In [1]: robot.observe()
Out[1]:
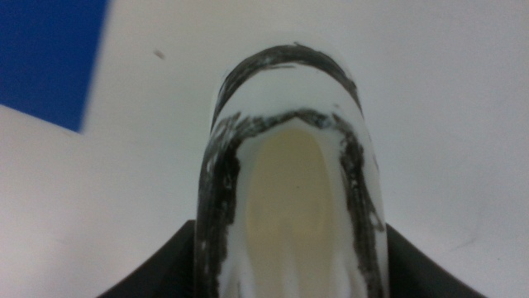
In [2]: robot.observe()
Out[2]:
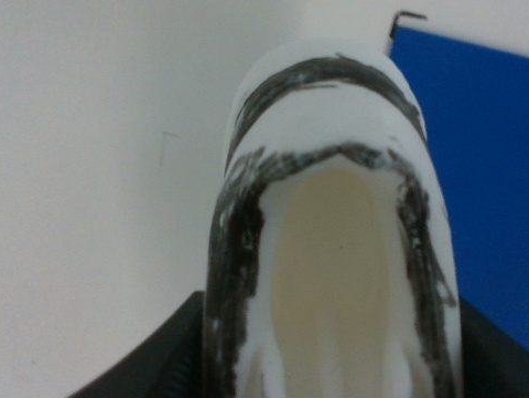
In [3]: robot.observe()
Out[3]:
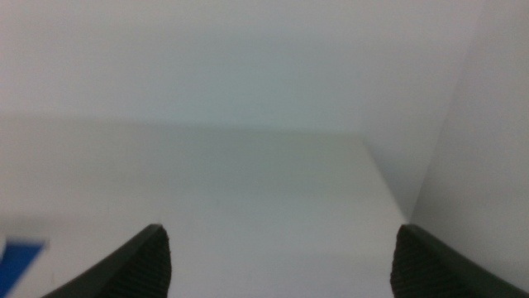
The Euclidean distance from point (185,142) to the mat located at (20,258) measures 11.4 inches.
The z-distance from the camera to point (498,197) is 20.3 inches.
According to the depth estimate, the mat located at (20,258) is 14.5 inches from the camera.
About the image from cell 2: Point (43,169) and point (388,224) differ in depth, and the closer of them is point (388,224).
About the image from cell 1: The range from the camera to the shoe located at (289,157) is 3.8 inches.
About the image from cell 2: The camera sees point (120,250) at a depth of 9.0 inches.
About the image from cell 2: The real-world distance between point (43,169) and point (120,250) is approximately 2.0 inches.
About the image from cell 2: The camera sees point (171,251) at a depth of 8.7 inches.
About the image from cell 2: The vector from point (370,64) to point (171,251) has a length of 4.5 inches.
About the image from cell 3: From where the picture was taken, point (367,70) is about 23.9 inches away.
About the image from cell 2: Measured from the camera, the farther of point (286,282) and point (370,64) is point (370,64).
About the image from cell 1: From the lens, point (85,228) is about 8.5 inches away.
